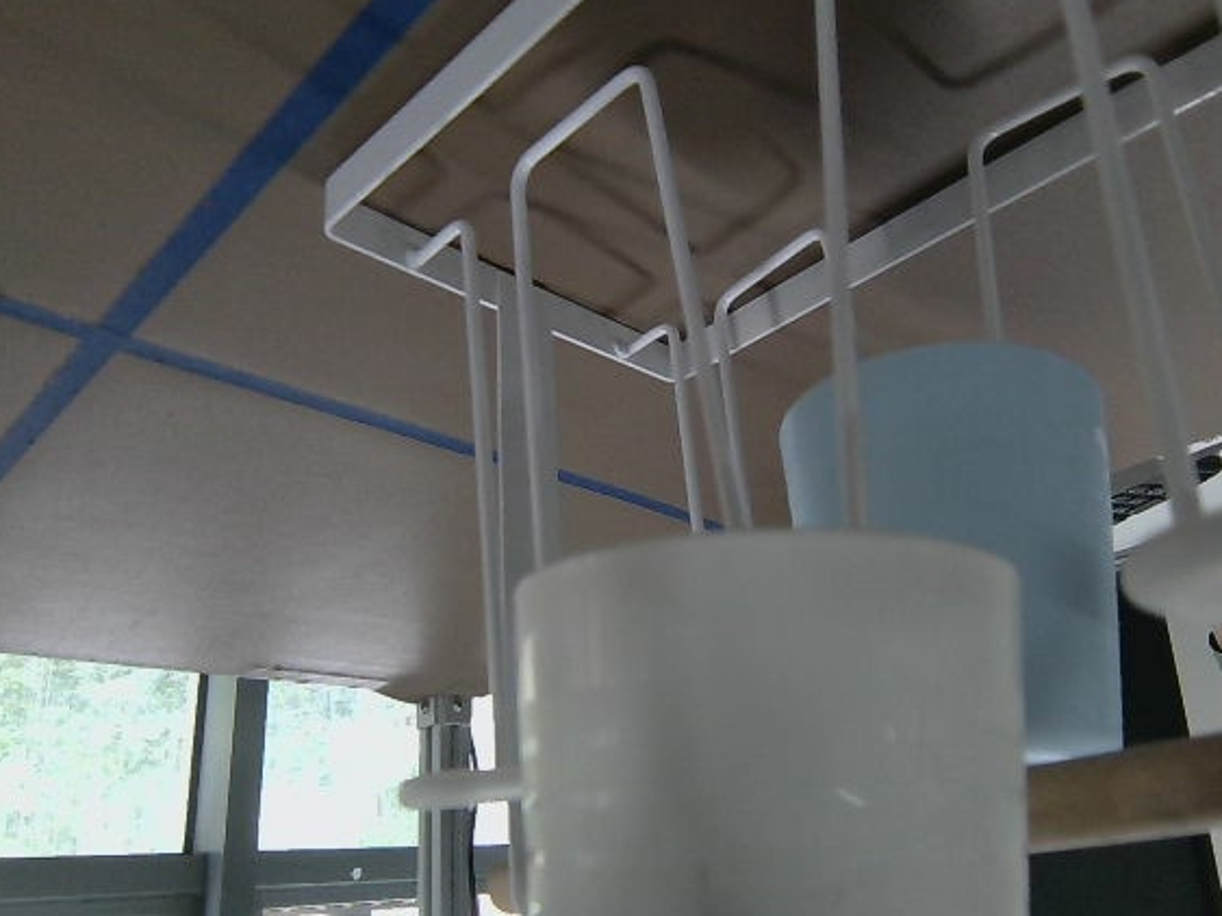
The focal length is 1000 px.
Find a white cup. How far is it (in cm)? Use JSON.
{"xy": [773, 719], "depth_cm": 10.4}
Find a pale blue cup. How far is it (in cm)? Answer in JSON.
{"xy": [979, 430], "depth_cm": 20.0}
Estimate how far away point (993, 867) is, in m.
0.111
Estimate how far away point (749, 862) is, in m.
0.103
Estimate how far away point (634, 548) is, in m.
0.112
